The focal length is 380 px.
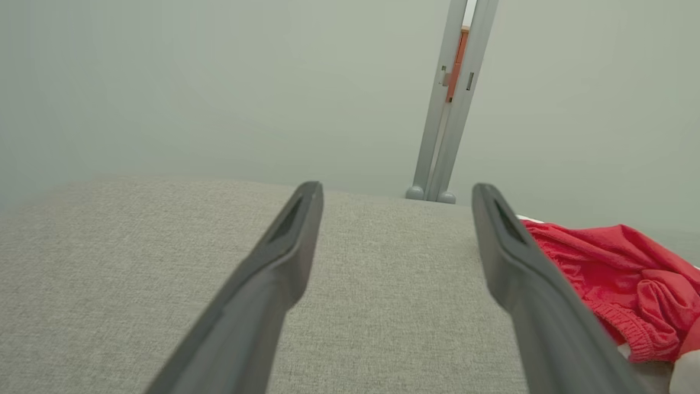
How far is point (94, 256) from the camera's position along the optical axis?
12.84 inches

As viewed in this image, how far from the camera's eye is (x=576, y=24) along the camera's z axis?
63.9 cm

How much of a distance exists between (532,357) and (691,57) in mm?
939

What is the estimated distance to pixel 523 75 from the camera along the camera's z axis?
2.248 ft

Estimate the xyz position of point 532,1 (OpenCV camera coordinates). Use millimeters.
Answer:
(329, -355, 623)

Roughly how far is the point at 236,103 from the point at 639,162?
2.865 ft

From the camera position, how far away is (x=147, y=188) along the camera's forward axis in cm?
43.9

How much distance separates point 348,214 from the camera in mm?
424

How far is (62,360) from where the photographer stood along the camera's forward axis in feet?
0.80

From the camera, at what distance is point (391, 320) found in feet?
0.94

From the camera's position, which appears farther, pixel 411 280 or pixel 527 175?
pixel 527 175

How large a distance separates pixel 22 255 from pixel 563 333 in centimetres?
40.3

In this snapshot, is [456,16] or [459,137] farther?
[459,137]

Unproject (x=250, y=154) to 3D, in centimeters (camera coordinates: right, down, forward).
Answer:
(-20.0, -8.7, 77.5)

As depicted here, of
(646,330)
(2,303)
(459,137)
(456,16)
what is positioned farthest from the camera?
(459,137)

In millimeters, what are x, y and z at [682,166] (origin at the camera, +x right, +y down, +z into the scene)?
(765, -69, 775)

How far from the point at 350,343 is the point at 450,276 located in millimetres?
119

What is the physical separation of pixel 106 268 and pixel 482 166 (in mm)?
675

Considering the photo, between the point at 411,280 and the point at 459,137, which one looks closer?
the point at 411,280

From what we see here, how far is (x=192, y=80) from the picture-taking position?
27.77 inches

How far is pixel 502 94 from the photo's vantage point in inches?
27.69

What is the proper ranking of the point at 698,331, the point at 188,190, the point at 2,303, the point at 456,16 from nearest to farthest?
the point at 698,331, the point at 2,303, the point at 188,190, the point at 456,16

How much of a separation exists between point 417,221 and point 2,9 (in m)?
0.79
